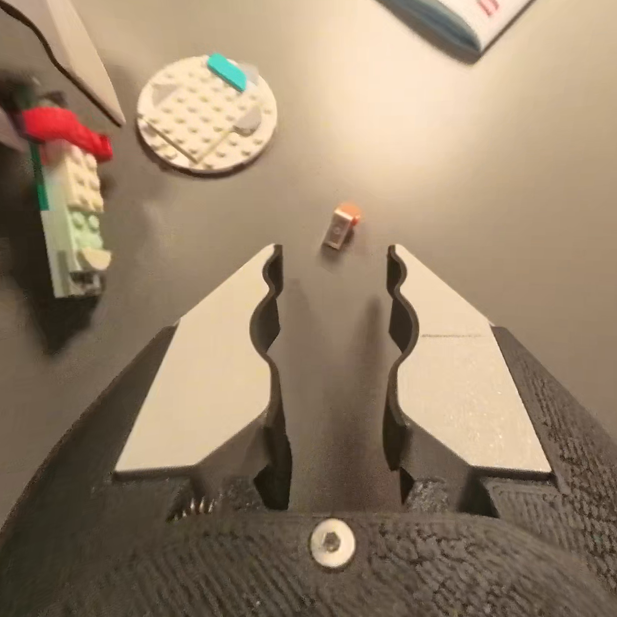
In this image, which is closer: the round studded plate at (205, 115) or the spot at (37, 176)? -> The closer one is the spot at (37, 176).
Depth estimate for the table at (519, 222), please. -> Roughly 16.9 cm.
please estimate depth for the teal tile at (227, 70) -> Approximately 17.4 cm.
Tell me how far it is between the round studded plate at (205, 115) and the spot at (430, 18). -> Estimated: 13.7 cm.
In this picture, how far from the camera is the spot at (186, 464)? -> 6.8 cm.
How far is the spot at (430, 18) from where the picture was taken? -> About 19.2 cm from the camera.
